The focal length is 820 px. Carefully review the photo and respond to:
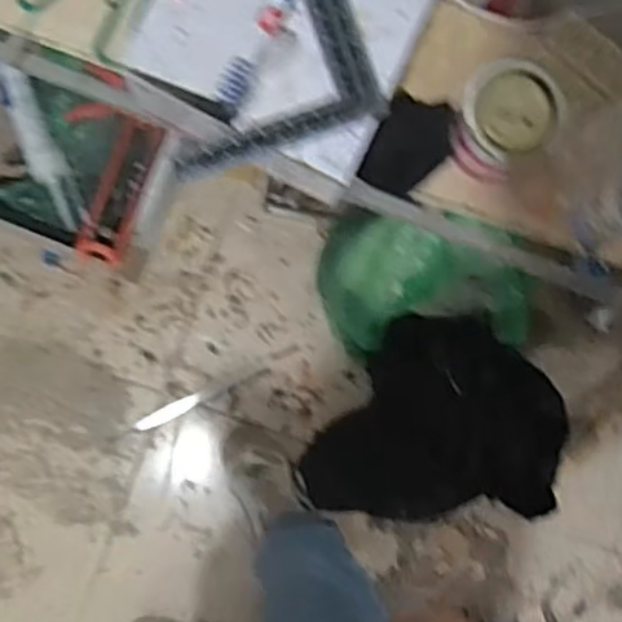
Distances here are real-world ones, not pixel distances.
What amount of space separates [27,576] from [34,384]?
0.316m

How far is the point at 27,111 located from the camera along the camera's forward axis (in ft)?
4.310

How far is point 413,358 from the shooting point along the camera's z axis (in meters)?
1.339

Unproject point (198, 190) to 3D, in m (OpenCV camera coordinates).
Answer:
(-0.188, -0.202, 1.387)

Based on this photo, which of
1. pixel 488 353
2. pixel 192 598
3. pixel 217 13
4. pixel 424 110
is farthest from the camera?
pixel 192 598

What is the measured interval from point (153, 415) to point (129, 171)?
40.9 cm

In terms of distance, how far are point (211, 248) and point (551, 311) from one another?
0.586 meters

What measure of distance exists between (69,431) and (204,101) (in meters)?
0.836

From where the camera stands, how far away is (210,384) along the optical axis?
4.621 ft

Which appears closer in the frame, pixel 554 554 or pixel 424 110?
pixel 424 110

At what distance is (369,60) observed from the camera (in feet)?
2.401

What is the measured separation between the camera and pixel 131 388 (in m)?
1.397

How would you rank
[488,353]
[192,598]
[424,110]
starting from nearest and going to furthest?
1. [424,110]
2. [488,353]
3. [192,598]

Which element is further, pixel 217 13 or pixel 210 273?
pixel 210 273

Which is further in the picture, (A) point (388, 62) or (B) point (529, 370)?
(B) point (529, 370)

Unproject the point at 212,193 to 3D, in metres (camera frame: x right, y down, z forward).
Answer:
(-0.164, -0.197, 1.381)

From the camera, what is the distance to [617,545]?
1423mm

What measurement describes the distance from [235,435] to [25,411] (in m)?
0.351

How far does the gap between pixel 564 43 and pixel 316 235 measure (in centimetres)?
56.7

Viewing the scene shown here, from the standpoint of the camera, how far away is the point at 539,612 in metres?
1.405

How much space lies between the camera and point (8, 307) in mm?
1393

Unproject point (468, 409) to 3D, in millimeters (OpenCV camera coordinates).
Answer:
(252, 156, 1307)

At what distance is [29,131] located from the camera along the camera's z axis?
1322 millimetres
